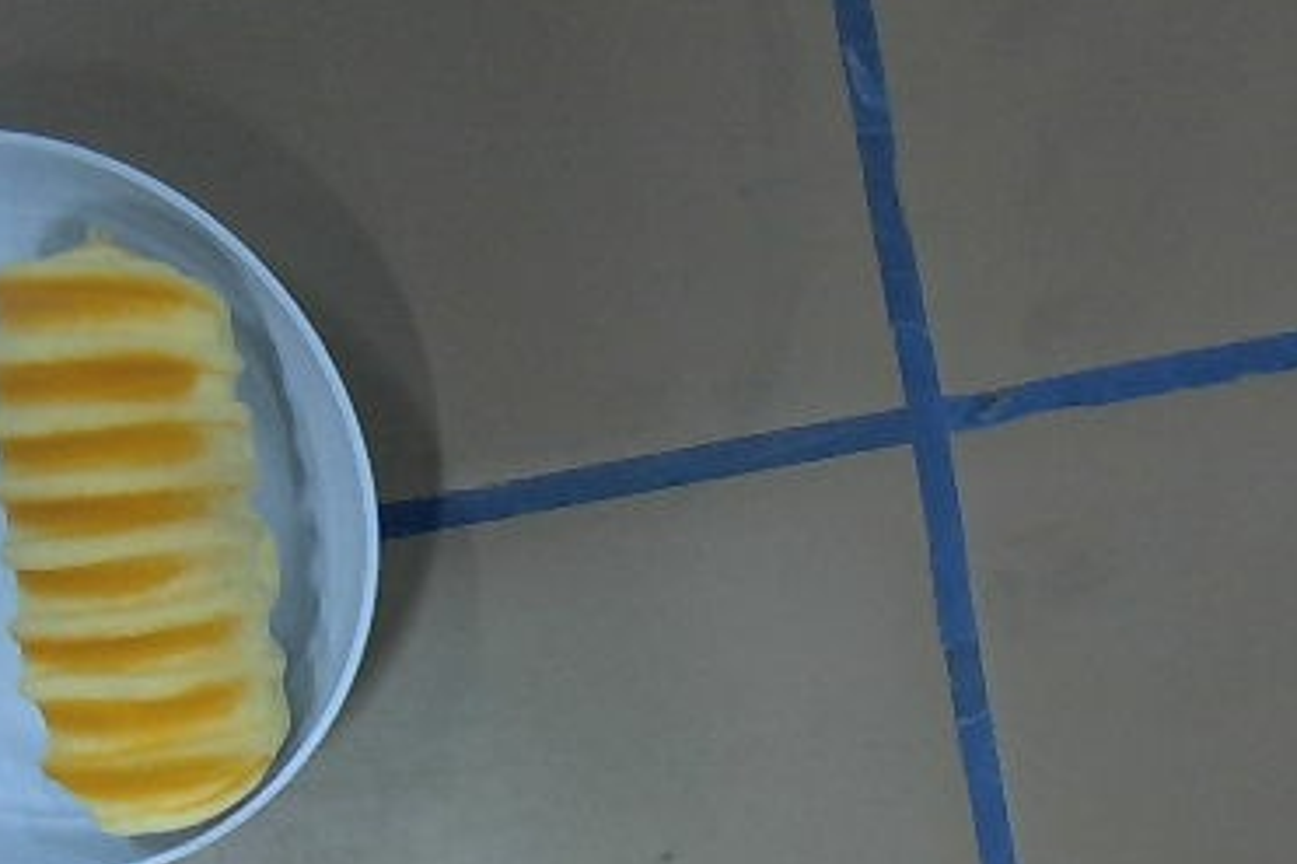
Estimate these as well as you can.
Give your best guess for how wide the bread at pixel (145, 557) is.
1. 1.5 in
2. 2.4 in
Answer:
2
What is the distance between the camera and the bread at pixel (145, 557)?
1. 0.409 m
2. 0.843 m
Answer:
1
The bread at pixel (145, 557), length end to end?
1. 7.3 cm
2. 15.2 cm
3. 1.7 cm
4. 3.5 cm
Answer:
2
